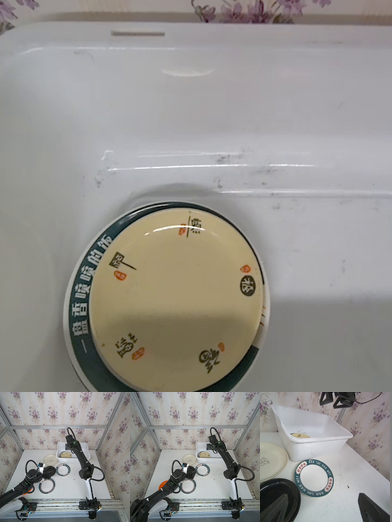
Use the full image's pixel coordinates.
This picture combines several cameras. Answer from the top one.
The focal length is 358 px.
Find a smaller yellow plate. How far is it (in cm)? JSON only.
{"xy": [173, 299], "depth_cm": 33.2}
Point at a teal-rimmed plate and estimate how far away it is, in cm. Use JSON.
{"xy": [77, 299], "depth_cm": 32.2}
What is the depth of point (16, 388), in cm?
25.5
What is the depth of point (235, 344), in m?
0.313
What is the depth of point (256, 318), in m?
0.317
